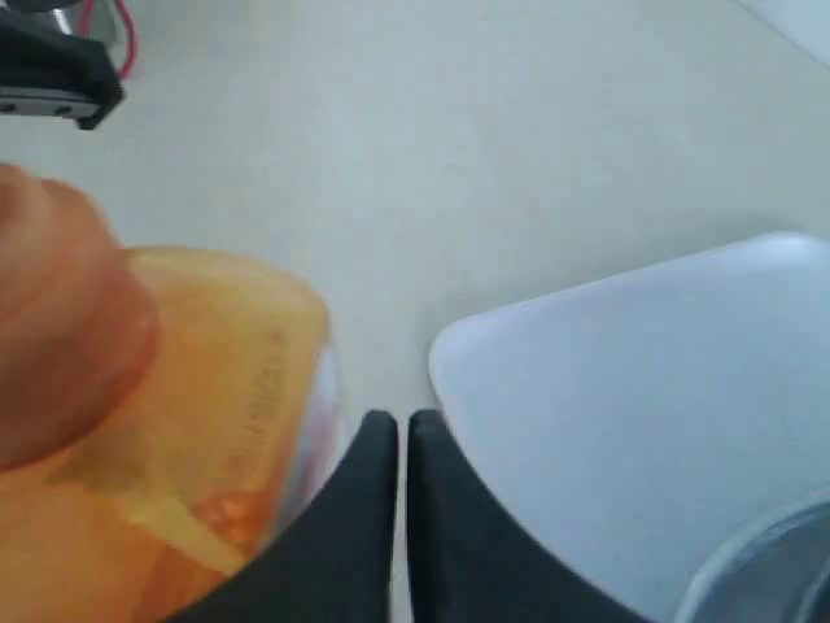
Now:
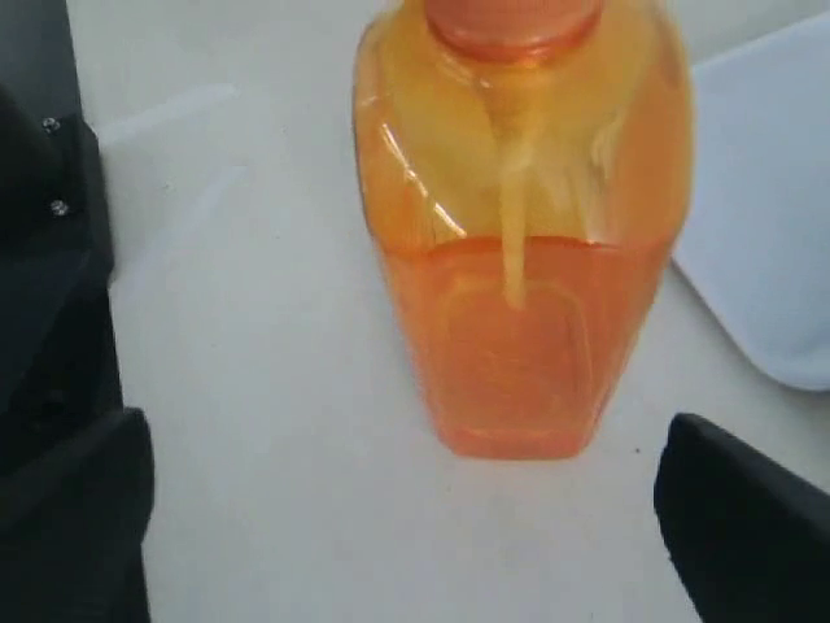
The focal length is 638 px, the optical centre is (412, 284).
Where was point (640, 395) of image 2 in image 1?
out of view
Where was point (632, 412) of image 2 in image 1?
out of view
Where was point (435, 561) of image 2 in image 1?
out of view
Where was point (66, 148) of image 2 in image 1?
out of view
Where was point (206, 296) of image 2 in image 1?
out of view
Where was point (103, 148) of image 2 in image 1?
out of view
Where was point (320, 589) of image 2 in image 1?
out of view
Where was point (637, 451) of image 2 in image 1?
out of view
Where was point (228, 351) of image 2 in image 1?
out of view
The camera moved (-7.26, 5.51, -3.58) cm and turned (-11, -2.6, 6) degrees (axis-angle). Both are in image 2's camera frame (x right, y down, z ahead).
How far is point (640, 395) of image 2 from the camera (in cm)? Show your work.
Same point in image 1: out of view, so can't triangulate
Estimated depth ~ 30.4 cm
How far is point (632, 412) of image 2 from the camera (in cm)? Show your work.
Same point in image 1: out of view, so can't triangulate
Estimated depth ~ 30.1 cm
